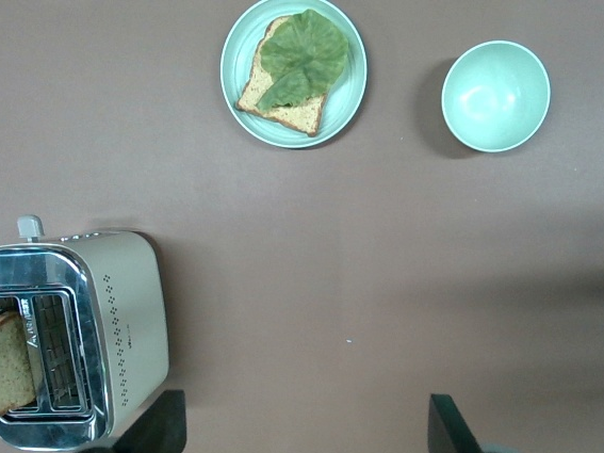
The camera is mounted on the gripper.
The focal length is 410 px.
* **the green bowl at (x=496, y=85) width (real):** 13.3 cm
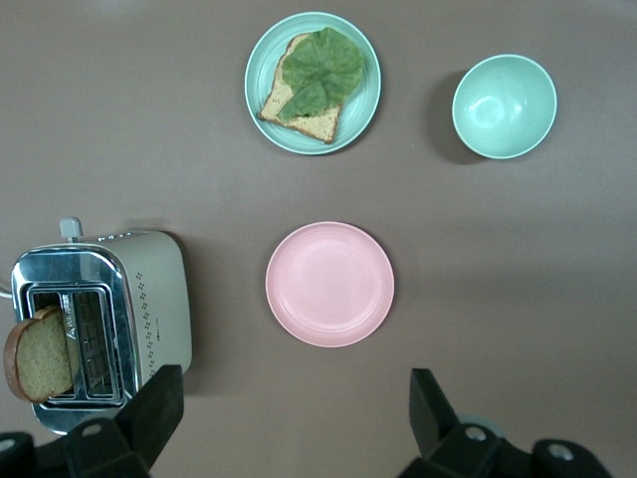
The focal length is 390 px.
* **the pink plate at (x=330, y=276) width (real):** 20.0 cm
